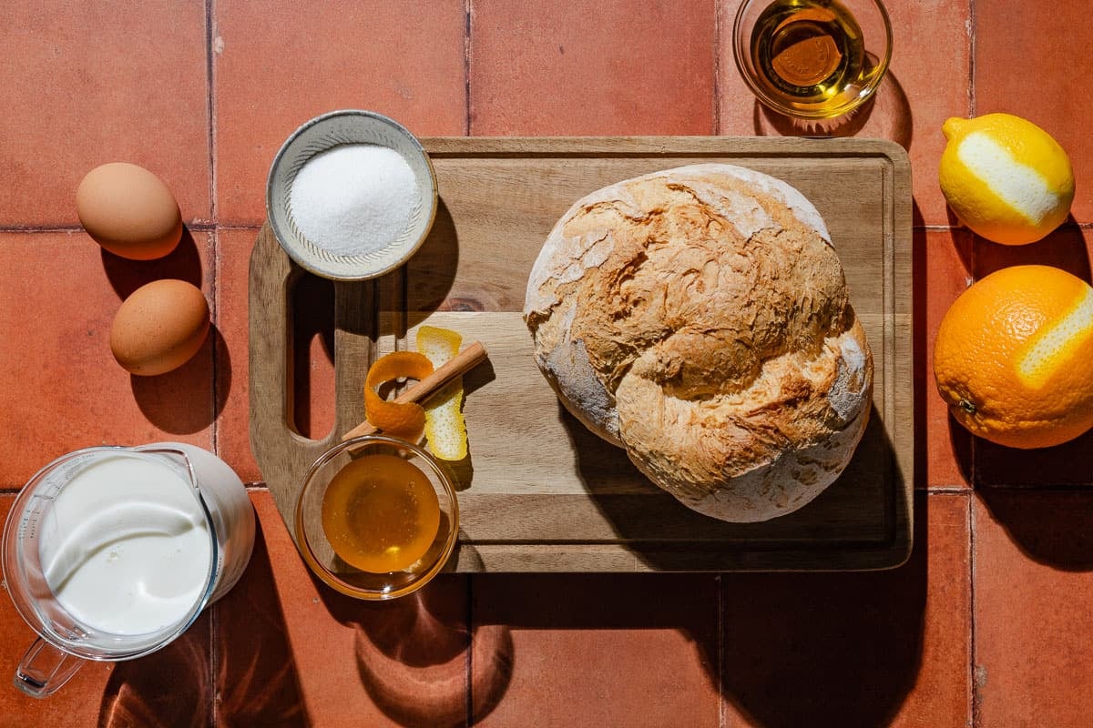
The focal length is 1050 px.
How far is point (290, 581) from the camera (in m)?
0.617
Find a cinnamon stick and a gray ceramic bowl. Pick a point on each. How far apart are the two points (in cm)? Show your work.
Cinnamon stick: at (431, 383), depth ~ 55.8 cm
Gray ceramic bowl: at (322, 142), depth ~ 56.7 cm
Difference in the image plane ~ 14.3 cm
Depth difference = 56.7 - 55.8 = 0.9 cm
Distance = sqrt(difference in the image plane**2 + depth difference**2) = sqrt(14.3**2 + 0.9**2) = 14.3 cm
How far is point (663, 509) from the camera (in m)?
0.566
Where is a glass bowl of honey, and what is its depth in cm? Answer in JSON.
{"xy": [376, 518], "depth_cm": 54.9}
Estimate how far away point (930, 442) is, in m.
0.615
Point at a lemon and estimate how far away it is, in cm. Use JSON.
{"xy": [1006, 178], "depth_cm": 56.2}
